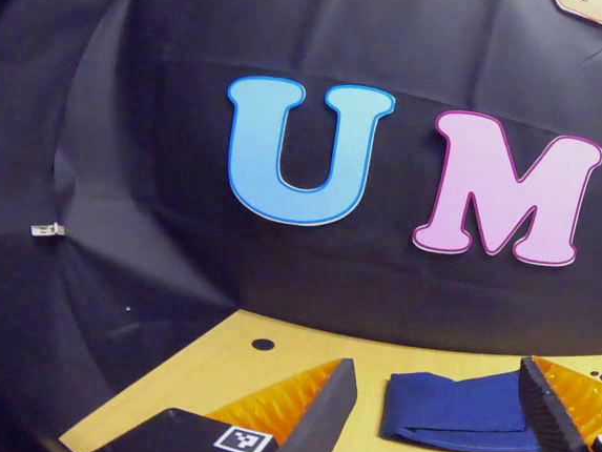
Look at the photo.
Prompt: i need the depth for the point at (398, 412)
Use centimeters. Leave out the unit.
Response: 50.6

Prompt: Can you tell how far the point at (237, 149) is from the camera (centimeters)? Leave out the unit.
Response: 69.6

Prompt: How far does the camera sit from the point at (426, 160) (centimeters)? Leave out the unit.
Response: 58.5

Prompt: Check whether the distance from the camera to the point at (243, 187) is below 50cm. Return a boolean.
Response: False

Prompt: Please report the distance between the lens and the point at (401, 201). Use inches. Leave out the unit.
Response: 24.4

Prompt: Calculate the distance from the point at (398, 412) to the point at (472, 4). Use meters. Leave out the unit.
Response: 0.908

